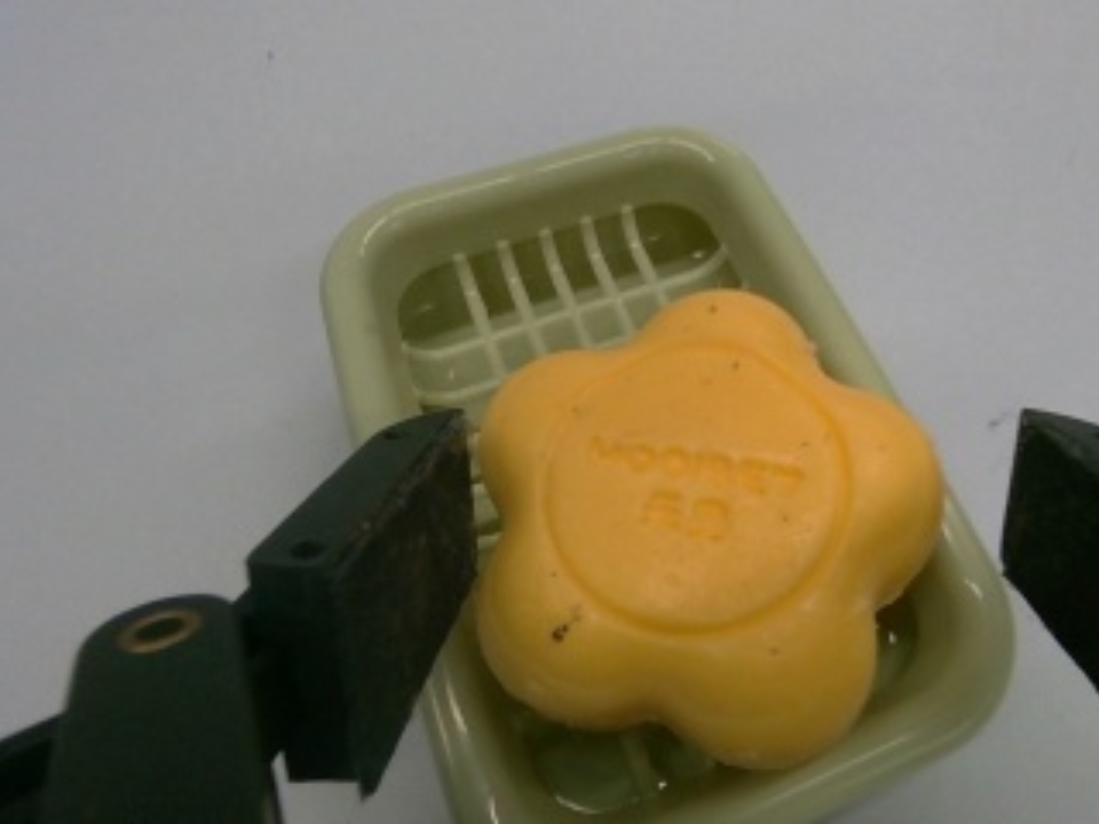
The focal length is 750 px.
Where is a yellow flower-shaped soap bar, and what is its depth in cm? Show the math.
Position in the image: (716, 485)
Edges: (481, 465), (915, 571)
Size in pixels = sqrt((915 - 481)^2 + (571 - 465)^2) = 447 px
Actual size ≈ 5.2 cm
Depth = focal length * actual size / size in pixels = 750 * 5.2 / 447 = 8.7 cm
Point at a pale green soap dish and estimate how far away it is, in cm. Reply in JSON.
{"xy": [510, 266], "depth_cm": 14.9}
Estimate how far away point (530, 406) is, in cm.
8.8
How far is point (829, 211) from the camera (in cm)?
18.2
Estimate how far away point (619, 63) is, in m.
0.20
